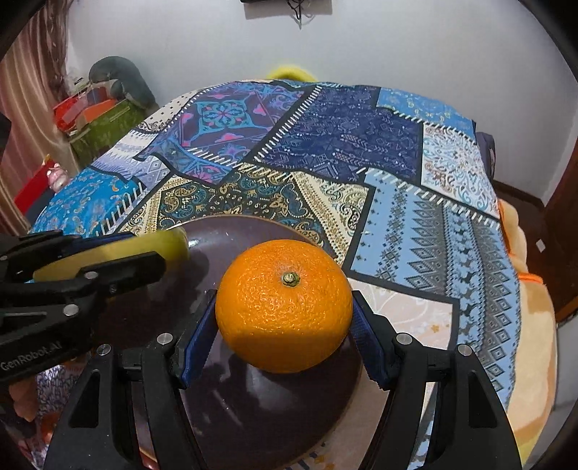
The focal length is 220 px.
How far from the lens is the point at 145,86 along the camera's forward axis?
932 millimetres

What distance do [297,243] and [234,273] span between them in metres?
0.034

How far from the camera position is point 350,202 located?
0.674 ft

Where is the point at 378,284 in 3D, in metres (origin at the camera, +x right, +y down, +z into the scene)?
(0.072, 0.034, 0.155)

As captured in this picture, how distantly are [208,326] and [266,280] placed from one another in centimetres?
3.4

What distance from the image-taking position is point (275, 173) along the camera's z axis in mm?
249

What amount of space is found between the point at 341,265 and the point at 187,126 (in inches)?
11.63

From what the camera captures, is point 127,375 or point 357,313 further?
point 357,313

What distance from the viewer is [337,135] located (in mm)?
269

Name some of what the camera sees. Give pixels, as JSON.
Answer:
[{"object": "dark purple plate", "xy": [228, 257]}]

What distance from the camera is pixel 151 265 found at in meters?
0.108

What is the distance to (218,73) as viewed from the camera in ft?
3.073

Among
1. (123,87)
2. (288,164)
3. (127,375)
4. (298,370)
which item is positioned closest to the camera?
(127,375)

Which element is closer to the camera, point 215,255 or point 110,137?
point 215,255

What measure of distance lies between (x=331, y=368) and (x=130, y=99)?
161.4cm

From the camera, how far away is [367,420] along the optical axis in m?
0.095

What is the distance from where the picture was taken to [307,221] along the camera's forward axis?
199 millimetres

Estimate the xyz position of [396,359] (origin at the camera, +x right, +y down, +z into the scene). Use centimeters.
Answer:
(4.1, 4.3, 6.4)
